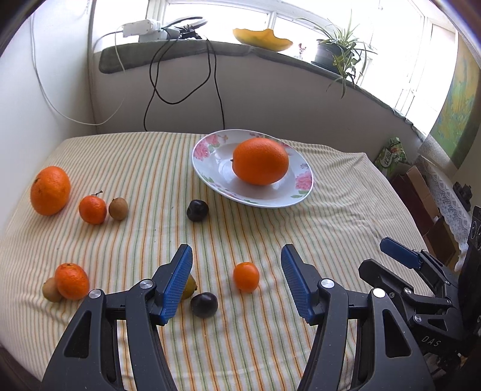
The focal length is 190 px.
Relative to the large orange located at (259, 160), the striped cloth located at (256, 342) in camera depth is closer.
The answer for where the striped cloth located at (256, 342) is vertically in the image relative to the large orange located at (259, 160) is down.
